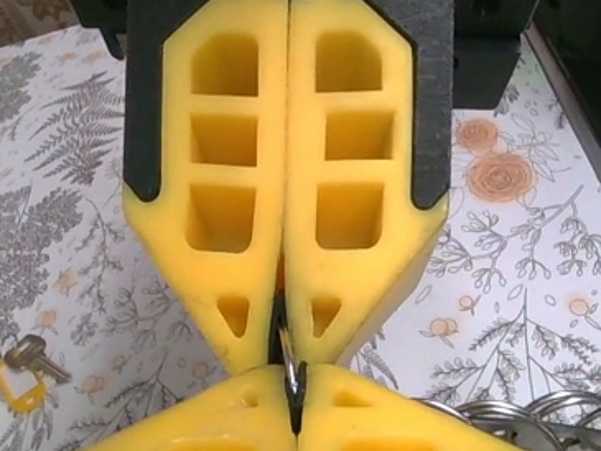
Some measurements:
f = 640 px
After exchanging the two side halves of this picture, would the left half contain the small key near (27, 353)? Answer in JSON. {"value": "no"}
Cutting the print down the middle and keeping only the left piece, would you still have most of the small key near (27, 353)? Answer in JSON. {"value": "yes"}
